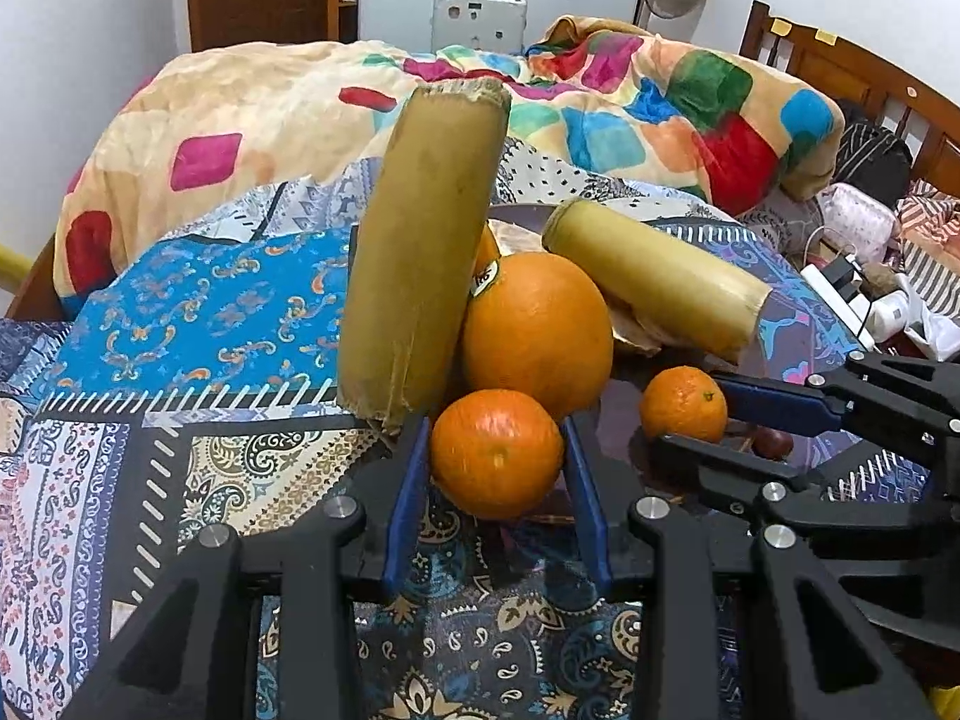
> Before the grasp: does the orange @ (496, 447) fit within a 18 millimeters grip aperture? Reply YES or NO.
NO
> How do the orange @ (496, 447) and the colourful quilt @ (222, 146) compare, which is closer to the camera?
the orange
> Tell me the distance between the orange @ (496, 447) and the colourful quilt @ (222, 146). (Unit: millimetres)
502 millimeters
